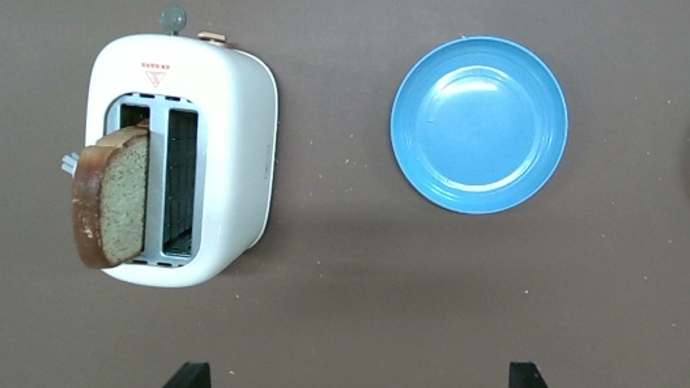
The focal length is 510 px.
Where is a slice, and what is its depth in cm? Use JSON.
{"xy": [111, 170], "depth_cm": 37.7}
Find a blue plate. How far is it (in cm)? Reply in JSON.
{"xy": [477, 127], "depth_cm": 58.4}
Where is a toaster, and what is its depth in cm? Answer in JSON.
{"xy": [204, 94], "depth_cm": 42.5}
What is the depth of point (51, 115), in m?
0.585
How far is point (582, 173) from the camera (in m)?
0.600
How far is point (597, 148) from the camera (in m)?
0.596
